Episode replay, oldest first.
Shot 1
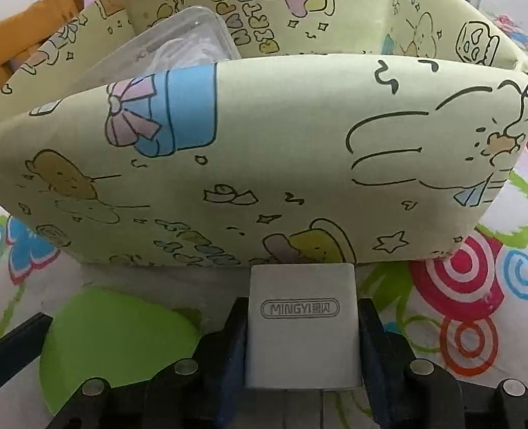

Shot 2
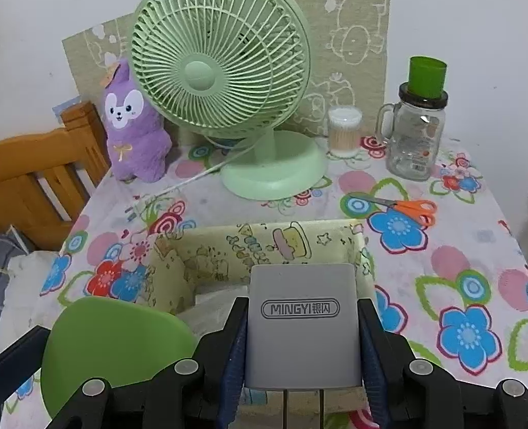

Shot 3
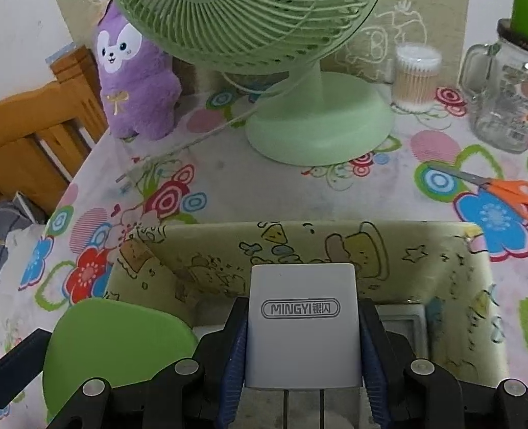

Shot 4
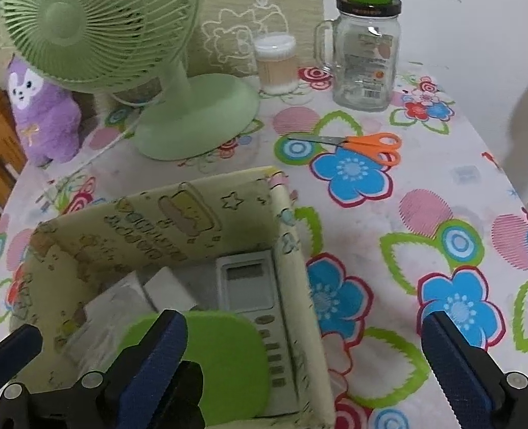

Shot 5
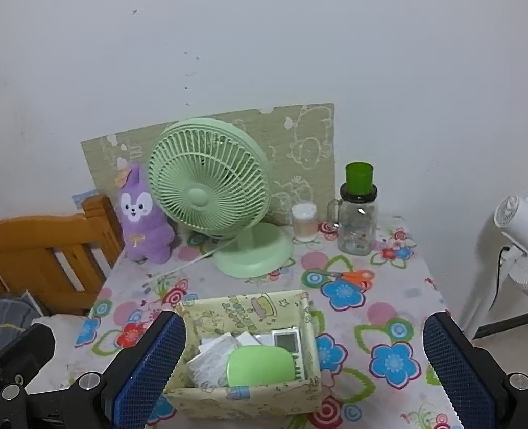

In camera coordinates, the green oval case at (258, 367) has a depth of 15in.
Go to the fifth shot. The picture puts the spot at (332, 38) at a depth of 21in.
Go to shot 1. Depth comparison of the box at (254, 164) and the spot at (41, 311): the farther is the spot at (41, 311).
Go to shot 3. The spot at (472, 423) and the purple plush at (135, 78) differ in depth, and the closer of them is the spot at (472, 423).
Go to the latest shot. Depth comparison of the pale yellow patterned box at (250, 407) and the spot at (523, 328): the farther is the spot at (523, 328).
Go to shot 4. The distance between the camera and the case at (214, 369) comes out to 6in.
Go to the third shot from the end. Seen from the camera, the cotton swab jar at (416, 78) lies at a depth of 12in.
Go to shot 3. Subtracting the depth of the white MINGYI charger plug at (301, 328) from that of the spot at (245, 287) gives 4in.
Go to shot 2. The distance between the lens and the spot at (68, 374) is 5in.
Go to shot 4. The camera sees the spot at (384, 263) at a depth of 9in.
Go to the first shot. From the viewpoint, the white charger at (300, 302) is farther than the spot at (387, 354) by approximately 1in.
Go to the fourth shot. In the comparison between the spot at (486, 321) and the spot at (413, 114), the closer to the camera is the spot at (486, 321).
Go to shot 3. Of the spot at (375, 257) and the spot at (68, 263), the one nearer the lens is the spot at (375, 257).
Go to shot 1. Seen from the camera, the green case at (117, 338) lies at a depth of 5in.
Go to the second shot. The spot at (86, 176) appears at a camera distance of 27in.
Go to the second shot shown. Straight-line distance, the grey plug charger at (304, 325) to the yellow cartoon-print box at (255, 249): 8in.
